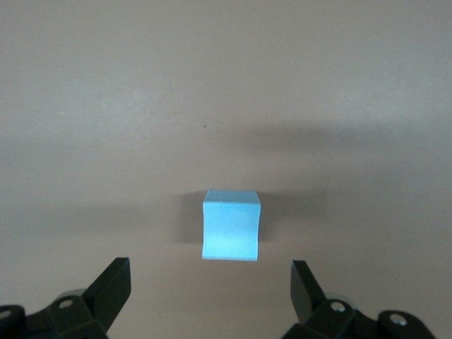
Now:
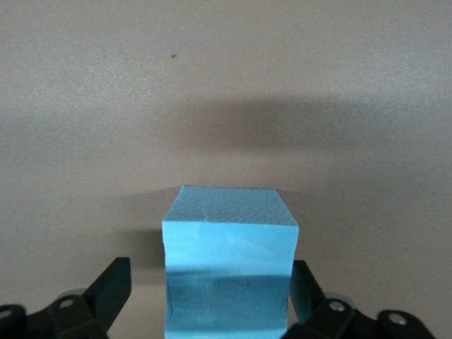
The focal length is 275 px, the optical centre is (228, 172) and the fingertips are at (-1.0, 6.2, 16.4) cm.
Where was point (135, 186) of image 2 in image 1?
[184, 189]
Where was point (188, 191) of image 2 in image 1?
[211, 192]
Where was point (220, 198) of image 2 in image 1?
[228, 194]
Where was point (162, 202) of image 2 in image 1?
[198, 197]
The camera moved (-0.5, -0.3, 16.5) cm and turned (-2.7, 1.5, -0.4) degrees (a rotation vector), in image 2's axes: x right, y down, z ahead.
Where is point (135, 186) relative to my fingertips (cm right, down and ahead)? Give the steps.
Same point in image 1: (184, 189)
Lens distortion: small
With the camera's turn undone = (184, 189) rotated by (2.7, -1.5, 0.4) degrees = (177, 176)
Shift in x = 177 - 135 = 42 px
Pixels from centre = 177 - 228 = -51 px
Depth = (focal length * move right - pixels from centre * move ahead) / shift = (275 * (-0.5) - (-51) * 16.5) / 42 = (-137.5 - (-841.5)) / 42 = 704 / 42 = 16.8 cm
Right of the camera = (x - centre x) * depth / focal length = (135 - 228) * 16.8 / 275 = -5.7 cm
Down from the camera = (y - centre y) * depth / focal length = (186 - 172) * 16.8 / 275 = 0.9 cm
Offset = (right, down, depth) - fingertips = (-5.7, 0.9, 16.8) - (-1.0, 6.2, 16.4) = (-4.7, -5.3, 0.4) cm
Would closing now pinch that exact spot? no
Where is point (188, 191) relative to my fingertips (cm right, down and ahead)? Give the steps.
Same point in image 1: (211, 192)
Lens distortion: small
With the camera's turn undone = (211, 192) rotated by (2.7, -1.5, 0.4) degrees = (204, 179)
Shift in x = 204 - 188 = 16 px
Pixels from centre = 204 - 228 = -24 px
Depth = (focal length * move right - pixels from centre * move ahead) / shift = (275 * (-0.5) - (-24) * 16.5) / 16 = (-137.5 - (-396)) / 16 = 258.5 / 16 = 16.2 cm
Right of the camera = (x - centre x) * depth / focal length = (188 - 228) * 16.2 / 275 = -2.4 cm
Down from the camera = (y - centre y) * depth / focal length = (191 - 172) * 16.2 / 275 = 1.1 cm
Offset = (right, down, depth) - fingertips = (-2.4, 1.1, 16.2) - (-1.0, 6.2, 16.4) = (-1.4, -5.1, -0.2) cm
Would closing now pinch that exact spot? no
